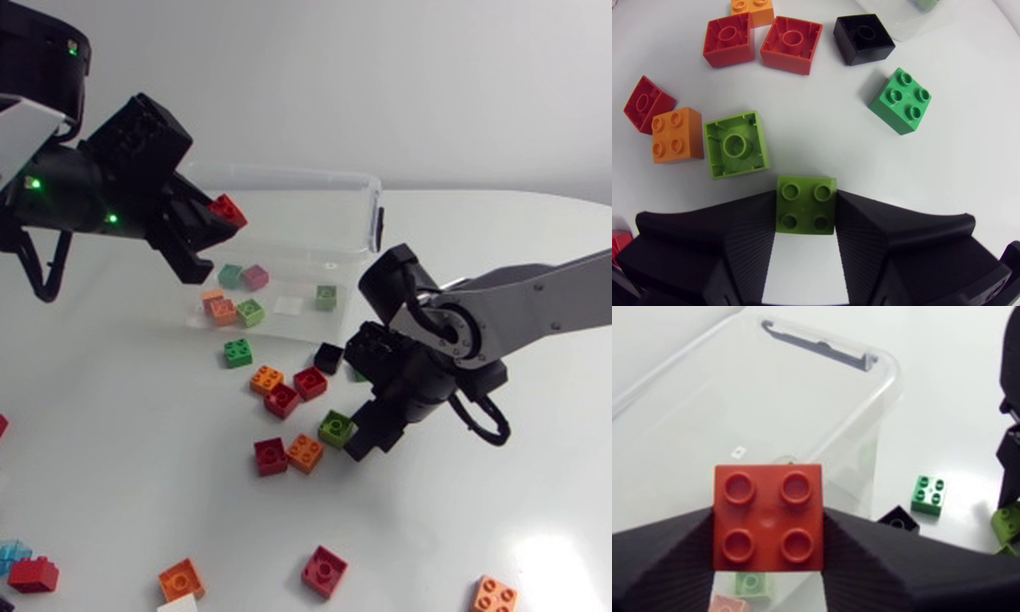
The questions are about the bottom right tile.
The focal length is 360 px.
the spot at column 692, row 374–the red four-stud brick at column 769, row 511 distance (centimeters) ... 24.8
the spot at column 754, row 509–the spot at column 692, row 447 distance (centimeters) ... 26.0
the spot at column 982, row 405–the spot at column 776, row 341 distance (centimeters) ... 27.2
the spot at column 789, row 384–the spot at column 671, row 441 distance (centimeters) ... 12.8
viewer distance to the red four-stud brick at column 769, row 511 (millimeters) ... 101
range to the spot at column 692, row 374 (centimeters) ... 30.9
